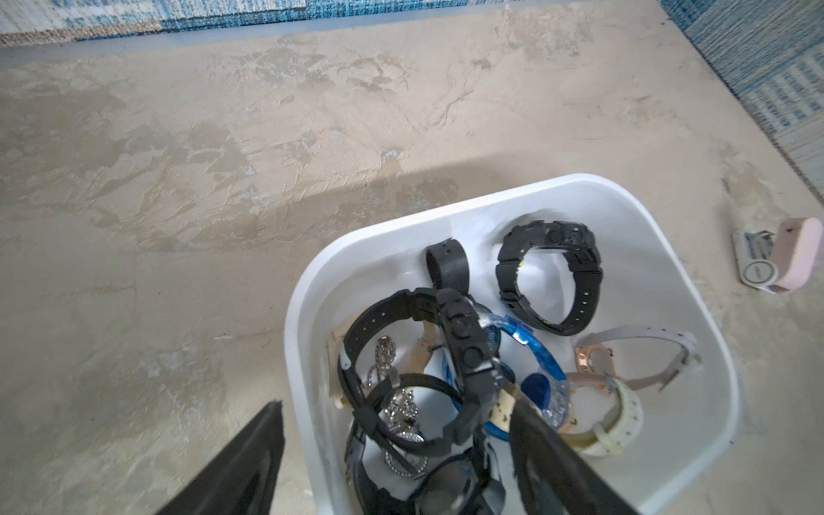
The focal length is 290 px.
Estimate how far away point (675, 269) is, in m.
0.189
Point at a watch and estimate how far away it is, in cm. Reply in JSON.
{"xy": [568, 237], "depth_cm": 19.1}
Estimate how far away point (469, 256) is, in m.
0.225
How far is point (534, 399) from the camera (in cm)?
18.0
